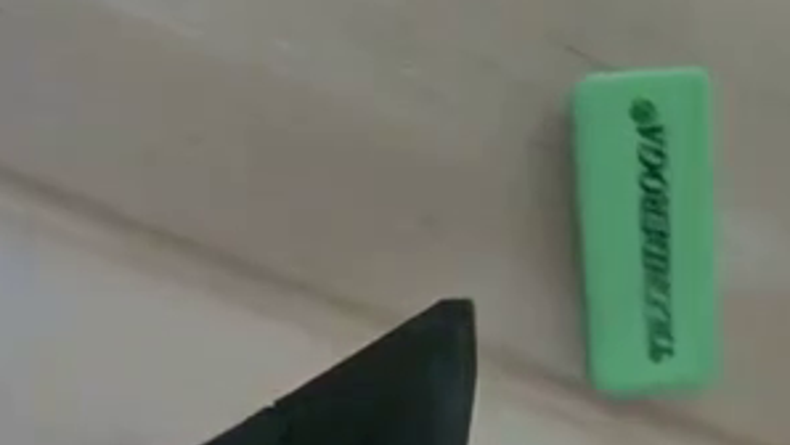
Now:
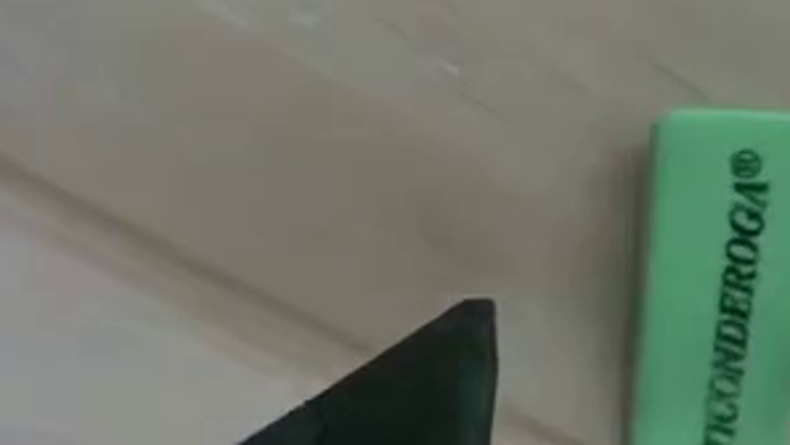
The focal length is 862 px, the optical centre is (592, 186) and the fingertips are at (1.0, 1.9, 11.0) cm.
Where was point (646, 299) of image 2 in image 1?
[582, 230]
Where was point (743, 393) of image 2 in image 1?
[673, 300]
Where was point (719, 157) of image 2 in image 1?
[623, 110]
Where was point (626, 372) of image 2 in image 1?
[578, 300]
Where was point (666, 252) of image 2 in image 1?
[594, 196]
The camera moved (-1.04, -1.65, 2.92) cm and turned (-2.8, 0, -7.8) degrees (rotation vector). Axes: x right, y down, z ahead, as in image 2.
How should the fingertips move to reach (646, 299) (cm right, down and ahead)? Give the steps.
Match in image 1: (582, 230)
Lens distortion: small
Without the rotation = (582, 230) rotated by (2.8, 0, 7.8) degrees = (579, 186)
Disparity in y = 186 - 299 = -113 px
Pixels from centre = 186 - 186 = 0 px
Depth = (focal length * move down - pixels from centre * move ahead) / disparity = (862 * (-1.65) - 0 * 2.92) / (-113) = (-1422.3 - 0) / (-113) = -1422.3 / (-113) = 12.6 cm
Right of the camera = (x - centre x) * depth / focal length = (646 - 592) * 12.6 / 862 = 0.8 cm
Down from the camera = (y - centre y) * depth / focal length = (299 - 186) * 12.6 / 862 = 1.7 cm
From the fingertips = (right, down, depth) - fingertips = (0.8, 1.7, 12.6) - (1.0, 1.9, 11.0) = (-0.2, -0.2, 1.6) cm
If I closed now, would that point be between the fingertips? no
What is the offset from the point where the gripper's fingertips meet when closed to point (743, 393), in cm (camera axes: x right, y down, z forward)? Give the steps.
Match in image 1: (673, 300)
Lens distortion: small
Without the rotation = (673, 300) rotated by (2.8, 0, 7.8) degrees = (659, 267)
Disparity in y = 267 - 393 = -126 px
Pixels from centre = 267 - 186 = 81 px
Depth = (focal length * move down - pixels from centre * move ahead) / disparity = (862 * (-1.65) - 81 * 2.92) / (-126) = (-1422.3 - 236.52) / (-126) = -1658.82 / (-126) = 13.2 cm
Right of the camera = (x - centre x) * depth / focal length = (743 - 592) * 13.2 / 862 = 2.3 cm
Down from the camera = (y - centre y) * depth / focal length = (393 - 186) * 13.2 / 862 = 3.2 cm
From the fingertips = (right, down, depth) - fingertips = (2.3, 3.2, 13.2) - (1.0, 1.9, 11.0) = (1.3, 1.3, 2.2) cm
If I closed now, would that point be between the fingertips? no
